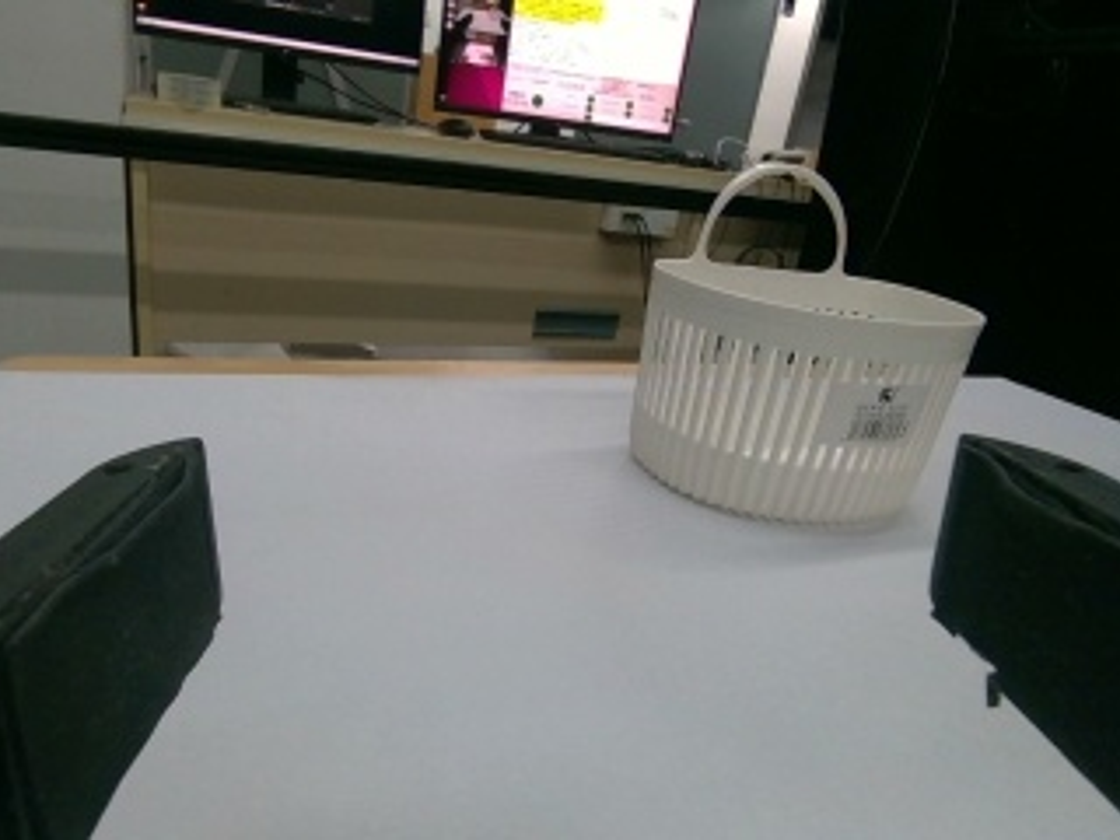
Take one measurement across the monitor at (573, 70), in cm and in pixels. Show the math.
Real span ≈ 60.9 cm
Edge pixels: (439, 70), (684, 70)
Span in the image = 684 − 439 = 245 px
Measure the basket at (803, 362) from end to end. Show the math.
Real span ≈ 14.4 cm
Edge pixels: (652, 292), (942, 414)
Span in the image = √((942 − 652)² + (414 − 292)²) = 315 px
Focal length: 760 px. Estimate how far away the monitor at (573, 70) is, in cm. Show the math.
Distance = focal length × real span ÷ span in the image = 760 × 60.9 ÷ 245 = 188.9 cm
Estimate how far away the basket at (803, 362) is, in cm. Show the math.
Distance = focal length × real span ÷ span in the image = 760 × 14.4 ÷ 315 = 34.7 cm
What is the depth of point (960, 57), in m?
1.352
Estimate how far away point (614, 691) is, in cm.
23.3
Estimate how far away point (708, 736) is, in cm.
22.0
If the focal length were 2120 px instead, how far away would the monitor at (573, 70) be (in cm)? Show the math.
Distance = focal length × real span ÷ span in the image = 2120 × 60.9 ÷ 245 = 527.0 cm
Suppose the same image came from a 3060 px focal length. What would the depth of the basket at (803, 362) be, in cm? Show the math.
Distance = focal length × real span ÷ span in the image = 3060 × 14.4 ÷ 315 = 139.9 cm
